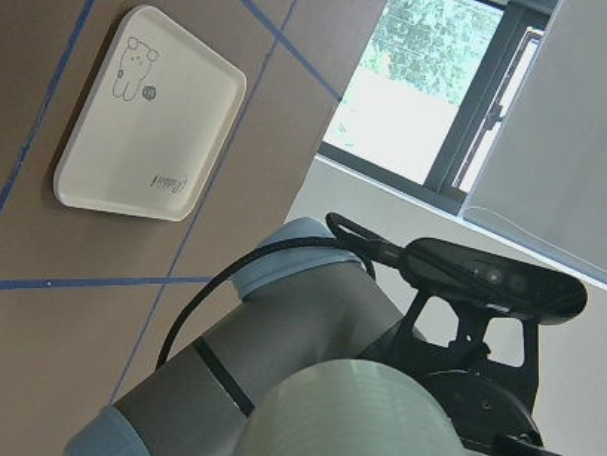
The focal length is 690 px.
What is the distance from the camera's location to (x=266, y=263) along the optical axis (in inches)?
17.67

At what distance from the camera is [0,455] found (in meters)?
0.833

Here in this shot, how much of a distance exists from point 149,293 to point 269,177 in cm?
33.0

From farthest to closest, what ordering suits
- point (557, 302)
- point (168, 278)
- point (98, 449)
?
point (168, 278), point (98, 449), point (557, 302)

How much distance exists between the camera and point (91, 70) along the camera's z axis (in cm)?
66.9

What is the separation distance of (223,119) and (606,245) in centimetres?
173.9

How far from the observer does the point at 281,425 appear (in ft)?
0.522

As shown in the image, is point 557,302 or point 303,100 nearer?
point 557,302

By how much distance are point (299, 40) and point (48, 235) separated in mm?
521

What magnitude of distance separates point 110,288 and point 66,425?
0.708 ft

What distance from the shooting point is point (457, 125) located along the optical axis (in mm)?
2619

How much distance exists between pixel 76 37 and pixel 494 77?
2192 mm

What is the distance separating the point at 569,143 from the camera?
7.623 ft

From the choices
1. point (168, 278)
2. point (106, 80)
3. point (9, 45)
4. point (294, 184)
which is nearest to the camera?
point (9, 45)

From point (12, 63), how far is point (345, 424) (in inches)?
20.61

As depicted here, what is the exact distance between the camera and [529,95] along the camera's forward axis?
7.785ft

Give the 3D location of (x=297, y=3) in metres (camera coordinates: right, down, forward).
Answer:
(-0.009, -0.326, 1.001)

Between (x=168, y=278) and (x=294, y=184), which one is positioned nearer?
(x=168, y=278)

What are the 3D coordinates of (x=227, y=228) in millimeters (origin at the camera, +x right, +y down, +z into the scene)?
(-126, 0, 1148)

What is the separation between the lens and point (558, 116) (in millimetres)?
2336

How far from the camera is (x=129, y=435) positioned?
41.3cm

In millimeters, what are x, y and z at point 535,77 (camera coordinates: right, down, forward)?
(798, -517, 2365)

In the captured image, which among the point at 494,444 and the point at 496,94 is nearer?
the point at 494,444
